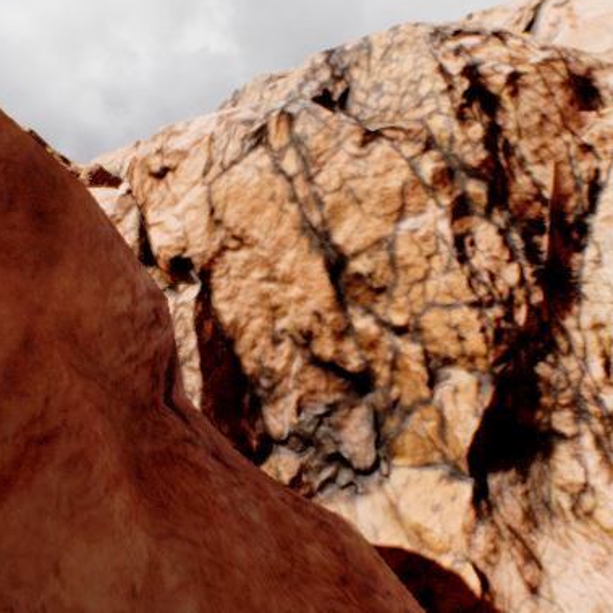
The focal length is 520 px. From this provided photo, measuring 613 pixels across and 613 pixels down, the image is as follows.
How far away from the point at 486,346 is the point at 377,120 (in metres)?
9.67

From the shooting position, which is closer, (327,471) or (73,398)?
(73,398)

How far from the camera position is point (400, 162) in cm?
1938

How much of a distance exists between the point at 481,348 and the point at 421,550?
6.63 meters

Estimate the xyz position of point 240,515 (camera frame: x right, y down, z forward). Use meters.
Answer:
(-0.46, 1.37, 3.43)

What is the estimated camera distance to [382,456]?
2008cm

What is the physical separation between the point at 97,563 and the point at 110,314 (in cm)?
132

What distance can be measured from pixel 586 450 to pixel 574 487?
125cm

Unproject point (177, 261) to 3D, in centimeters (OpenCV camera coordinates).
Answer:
(-568, -197, 2169)

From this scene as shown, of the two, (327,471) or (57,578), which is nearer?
(57,578)

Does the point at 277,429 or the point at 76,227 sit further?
the point at 277,429

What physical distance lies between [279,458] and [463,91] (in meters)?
15.5

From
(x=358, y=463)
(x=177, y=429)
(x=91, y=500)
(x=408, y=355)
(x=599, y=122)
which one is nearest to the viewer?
(x=91, y=500)

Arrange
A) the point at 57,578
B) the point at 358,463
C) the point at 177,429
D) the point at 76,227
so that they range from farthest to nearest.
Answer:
the point at 358,463 > the point at 177,429 > the point at 76,227 > the point at 57,578

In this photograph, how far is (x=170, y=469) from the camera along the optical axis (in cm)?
299

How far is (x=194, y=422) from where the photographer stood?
412cm

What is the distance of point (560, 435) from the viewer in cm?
1889

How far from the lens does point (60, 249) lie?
2.47 meters

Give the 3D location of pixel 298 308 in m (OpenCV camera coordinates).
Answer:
(-0.46, 0.04, 20.41)

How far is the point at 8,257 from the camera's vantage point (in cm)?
216

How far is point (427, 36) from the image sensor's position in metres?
21.1

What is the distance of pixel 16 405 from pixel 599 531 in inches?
769

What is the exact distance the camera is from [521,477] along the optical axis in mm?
18700
